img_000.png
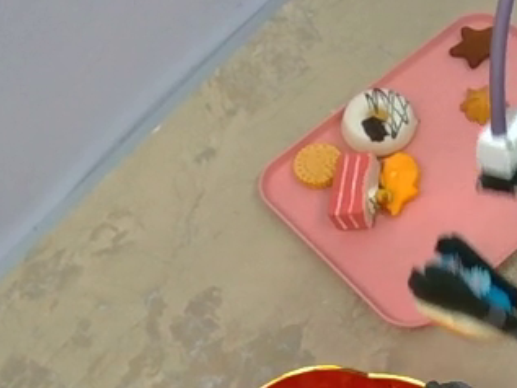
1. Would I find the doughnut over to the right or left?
right
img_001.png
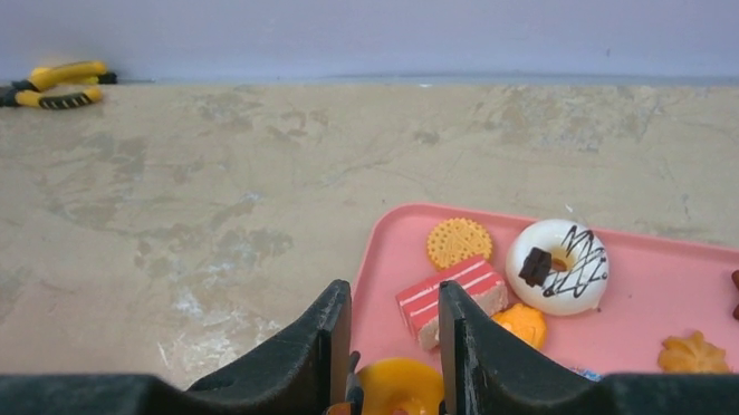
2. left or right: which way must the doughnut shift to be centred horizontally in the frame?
left
